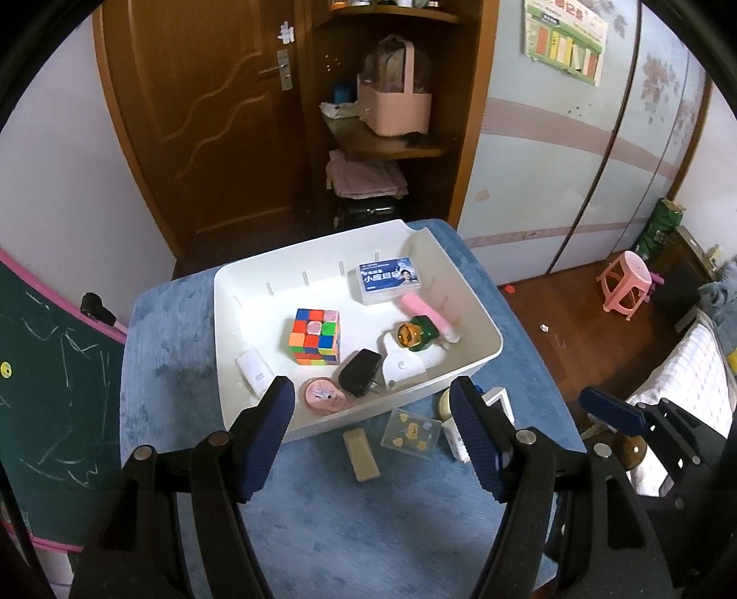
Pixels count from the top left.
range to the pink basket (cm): 66
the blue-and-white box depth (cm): 41
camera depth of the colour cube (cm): 33
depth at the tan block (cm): 27
